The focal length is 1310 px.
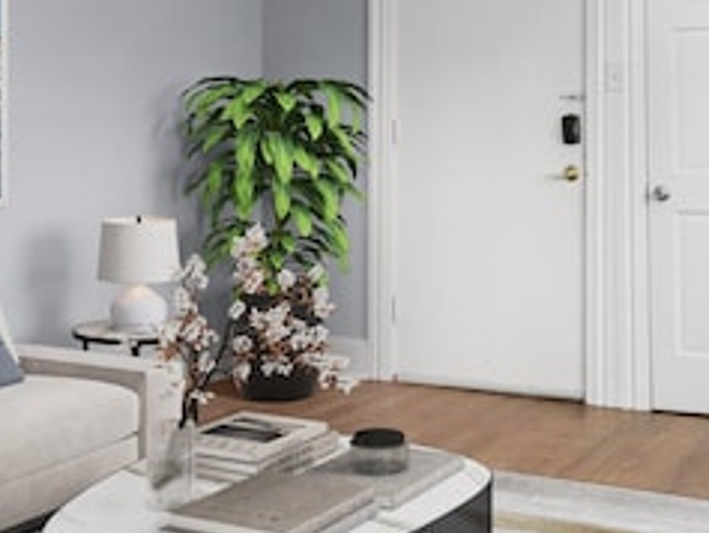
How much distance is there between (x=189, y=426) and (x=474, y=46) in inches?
123

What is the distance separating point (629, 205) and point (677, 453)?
1.12 meters

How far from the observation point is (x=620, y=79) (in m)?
5.38

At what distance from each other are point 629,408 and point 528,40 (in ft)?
5.31

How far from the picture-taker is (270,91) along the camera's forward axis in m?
5.56

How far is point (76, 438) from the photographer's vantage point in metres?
3.84

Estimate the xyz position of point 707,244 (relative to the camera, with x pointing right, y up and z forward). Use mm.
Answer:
(1445, 94, 5309)

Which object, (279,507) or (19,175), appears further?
(19,175)

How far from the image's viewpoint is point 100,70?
5.13m

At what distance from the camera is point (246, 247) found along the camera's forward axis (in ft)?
10.5

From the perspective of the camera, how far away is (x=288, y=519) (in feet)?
8.97

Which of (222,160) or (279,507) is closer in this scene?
(279,507)

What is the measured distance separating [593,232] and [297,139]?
1.33 m

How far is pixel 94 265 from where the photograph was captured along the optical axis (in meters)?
5.19

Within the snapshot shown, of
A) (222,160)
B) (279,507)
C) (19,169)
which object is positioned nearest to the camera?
(279,507)

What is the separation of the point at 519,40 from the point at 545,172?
585 mm

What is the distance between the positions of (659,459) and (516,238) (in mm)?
1340

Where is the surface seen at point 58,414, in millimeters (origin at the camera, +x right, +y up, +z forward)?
(-837, -413, 3796)

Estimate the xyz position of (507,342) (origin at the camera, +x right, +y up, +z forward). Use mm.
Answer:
(674, -330, 5788)

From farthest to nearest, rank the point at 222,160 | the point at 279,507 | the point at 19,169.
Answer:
the point at 222,160
the point at 19,169
the point at 279,507

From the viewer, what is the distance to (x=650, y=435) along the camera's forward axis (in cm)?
506

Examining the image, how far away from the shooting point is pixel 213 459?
10.5ft

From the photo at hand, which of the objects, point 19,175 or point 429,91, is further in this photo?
point 429,91
